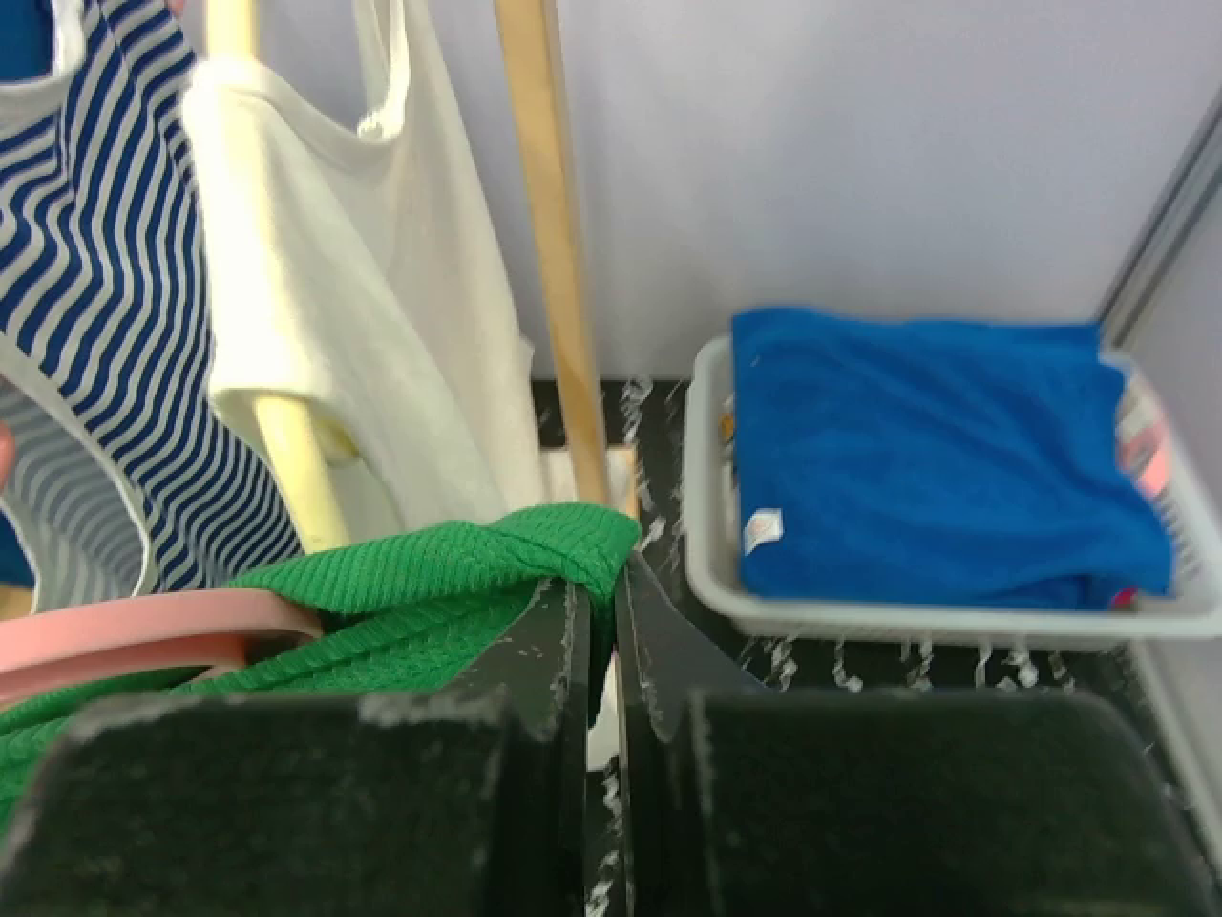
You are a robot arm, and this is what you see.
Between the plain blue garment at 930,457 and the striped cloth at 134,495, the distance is 477 millimeters.
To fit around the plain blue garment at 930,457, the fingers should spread 272 millimeters.
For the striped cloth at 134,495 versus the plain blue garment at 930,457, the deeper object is the plain blue garment.
